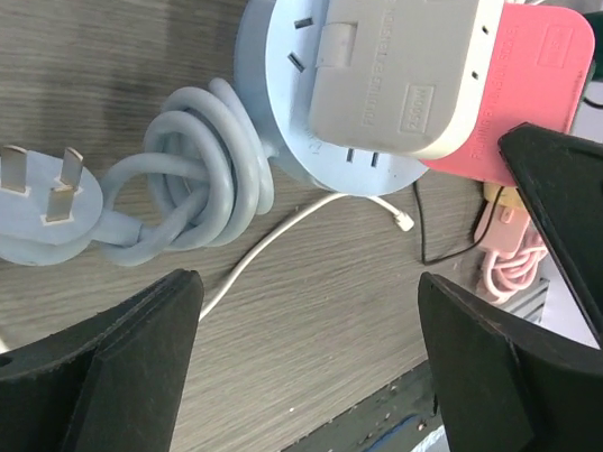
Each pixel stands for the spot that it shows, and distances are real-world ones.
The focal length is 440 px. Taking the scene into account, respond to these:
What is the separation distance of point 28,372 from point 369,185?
14.4 centimetres

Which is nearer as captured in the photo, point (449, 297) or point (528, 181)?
point (449, 297)

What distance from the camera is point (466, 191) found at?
0.427 meters

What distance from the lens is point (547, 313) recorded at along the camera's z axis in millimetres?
776

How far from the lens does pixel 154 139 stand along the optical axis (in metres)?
0.154

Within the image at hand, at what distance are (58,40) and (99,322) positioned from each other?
0.111 meters

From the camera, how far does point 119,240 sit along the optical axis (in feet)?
0.495

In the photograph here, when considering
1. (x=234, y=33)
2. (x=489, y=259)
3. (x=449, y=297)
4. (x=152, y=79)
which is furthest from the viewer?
(x=489, y=259)

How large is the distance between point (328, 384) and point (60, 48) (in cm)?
27.1

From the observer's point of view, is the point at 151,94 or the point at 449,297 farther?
the point at 151,94

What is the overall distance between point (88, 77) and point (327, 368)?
0.803 ft

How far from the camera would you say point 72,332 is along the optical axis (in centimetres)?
9.4

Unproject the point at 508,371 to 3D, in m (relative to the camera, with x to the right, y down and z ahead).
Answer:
(0.039, 0.027, 0.080)

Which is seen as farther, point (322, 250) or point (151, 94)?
point (322, 250)

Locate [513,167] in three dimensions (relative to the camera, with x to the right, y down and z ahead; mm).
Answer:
(75, -21, 152)

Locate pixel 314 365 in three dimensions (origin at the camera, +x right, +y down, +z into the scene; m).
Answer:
(0.010, 0.098, 0.310)

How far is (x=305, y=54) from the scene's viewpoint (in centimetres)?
15.7

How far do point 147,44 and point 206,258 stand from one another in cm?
10.1

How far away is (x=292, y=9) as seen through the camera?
0.495 feet

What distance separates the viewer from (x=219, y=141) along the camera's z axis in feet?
0.484

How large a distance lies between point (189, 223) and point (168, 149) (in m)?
0.027

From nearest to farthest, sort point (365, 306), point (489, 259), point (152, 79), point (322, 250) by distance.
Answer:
point (152, 79) → point (322, 250) → point (365, 306) → point (489, 259)

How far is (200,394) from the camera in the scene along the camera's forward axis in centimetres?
24.0
